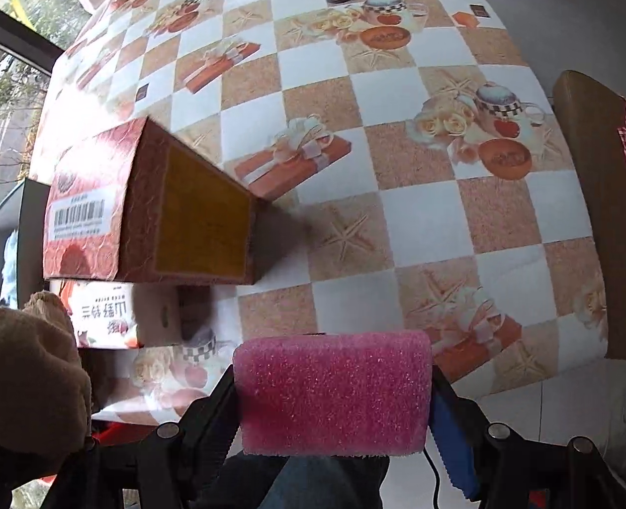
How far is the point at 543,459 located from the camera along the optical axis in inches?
2.00

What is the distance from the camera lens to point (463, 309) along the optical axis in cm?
20.9

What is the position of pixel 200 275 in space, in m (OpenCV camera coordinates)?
(-0.066, 0.011, 0.172)

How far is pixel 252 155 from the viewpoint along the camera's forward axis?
0.867 feet

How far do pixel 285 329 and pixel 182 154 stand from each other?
0.500 ft

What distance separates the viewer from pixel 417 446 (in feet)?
0.280

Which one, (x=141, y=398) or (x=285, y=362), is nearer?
(x=285, y=362)

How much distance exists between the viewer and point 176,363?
25.4 cm

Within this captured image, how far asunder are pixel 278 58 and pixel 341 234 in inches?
8.08

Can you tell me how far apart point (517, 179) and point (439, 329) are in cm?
14.4

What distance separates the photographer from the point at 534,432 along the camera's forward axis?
62.1 cm

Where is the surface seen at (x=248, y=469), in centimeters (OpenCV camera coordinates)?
(-10.8, 32.8, 38.3)

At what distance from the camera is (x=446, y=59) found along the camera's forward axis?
238 millimetres

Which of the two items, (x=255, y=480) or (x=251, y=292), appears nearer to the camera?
(x=251, y=292)

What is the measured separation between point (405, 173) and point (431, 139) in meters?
0.041

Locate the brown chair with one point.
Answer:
(606, 232)

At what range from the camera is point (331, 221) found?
0.242m

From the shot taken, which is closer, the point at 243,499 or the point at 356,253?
the point at 356,253

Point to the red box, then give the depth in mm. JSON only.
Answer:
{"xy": [87, 209], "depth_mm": 114}
